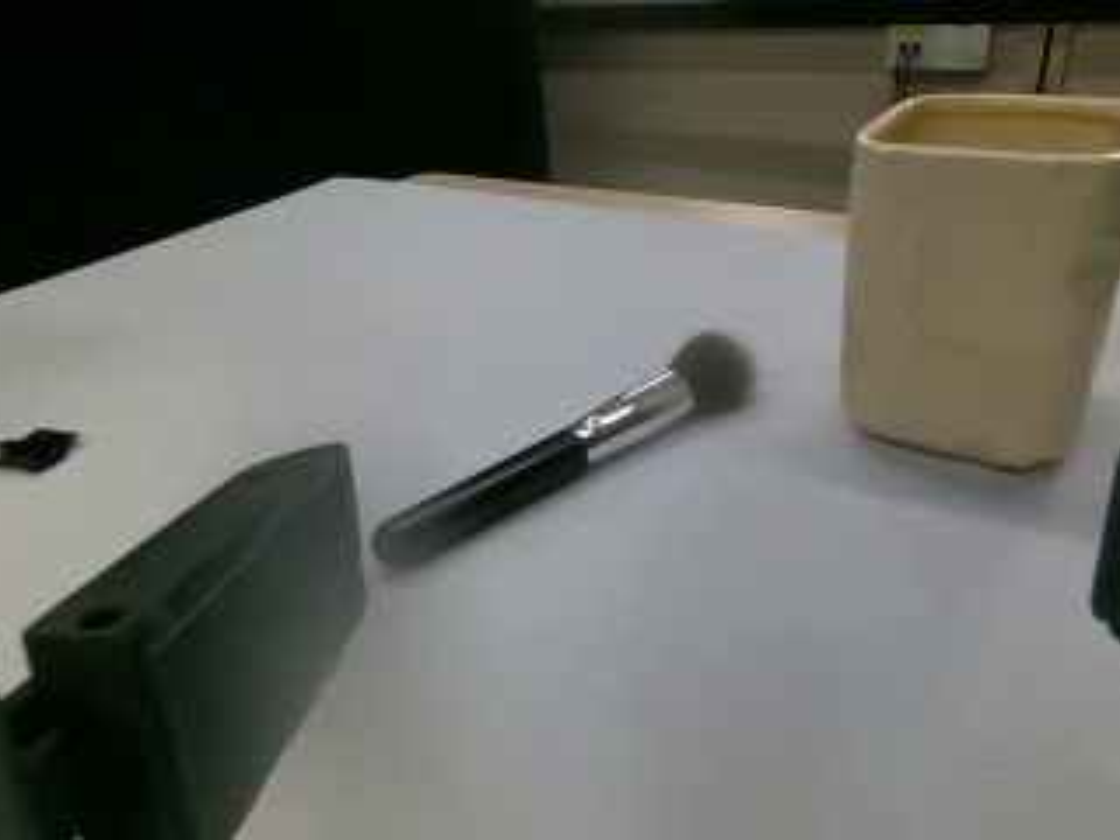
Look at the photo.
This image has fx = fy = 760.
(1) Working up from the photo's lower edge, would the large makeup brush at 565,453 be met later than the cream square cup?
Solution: no
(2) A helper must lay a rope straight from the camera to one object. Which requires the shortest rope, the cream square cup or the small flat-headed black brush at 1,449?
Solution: the cream square cup
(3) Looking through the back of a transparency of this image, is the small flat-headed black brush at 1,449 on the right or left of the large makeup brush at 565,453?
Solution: right
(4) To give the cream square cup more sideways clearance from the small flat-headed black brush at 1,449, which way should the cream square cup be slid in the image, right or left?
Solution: right
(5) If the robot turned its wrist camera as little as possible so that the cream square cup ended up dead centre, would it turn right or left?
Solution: right
